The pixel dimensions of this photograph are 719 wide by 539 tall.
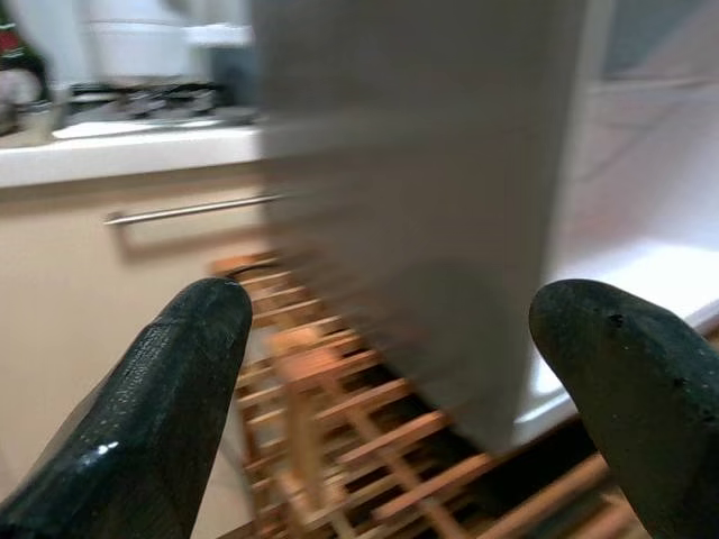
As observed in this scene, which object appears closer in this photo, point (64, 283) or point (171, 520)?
point (171, 520)

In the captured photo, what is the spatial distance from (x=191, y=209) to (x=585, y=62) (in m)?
0.47

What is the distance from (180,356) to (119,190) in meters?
0.52

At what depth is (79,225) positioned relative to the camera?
20.23 inches

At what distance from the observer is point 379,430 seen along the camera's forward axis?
13.86 inches

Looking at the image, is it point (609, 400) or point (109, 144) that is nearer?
point (609, 400)

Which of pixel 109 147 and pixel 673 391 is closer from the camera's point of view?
pixel 673 391

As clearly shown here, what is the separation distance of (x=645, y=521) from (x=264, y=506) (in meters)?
0.81

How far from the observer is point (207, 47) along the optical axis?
2.746ft

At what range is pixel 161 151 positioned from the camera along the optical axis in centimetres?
51.7

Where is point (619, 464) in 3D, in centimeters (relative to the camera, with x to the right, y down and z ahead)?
(4.5, 3.5, 7.7)

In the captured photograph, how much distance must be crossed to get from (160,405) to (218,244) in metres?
0.56

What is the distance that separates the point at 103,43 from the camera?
79.2 cm

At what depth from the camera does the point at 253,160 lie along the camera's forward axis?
571 millimetres

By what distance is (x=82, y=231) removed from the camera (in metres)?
0.52

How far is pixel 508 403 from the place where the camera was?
258mm

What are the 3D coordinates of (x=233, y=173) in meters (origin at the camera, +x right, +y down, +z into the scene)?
(-0.154, -0.110, 0.572)

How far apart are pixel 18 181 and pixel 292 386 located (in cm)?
35.4

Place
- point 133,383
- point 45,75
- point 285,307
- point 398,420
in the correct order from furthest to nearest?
1. point 45,75
2. point 285,307
3. point 398,420
4. point 133,383

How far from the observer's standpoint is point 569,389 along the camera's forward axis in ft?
0.30

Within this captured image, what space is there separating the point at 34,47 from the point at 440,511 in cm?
97.5

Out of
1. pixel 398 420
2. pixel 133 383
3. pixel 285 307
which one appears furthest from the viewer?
pixel 285 307

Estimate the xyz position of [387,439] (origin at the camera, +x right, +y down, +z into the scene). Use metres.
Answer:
(0.021, 0.126, 0.322)
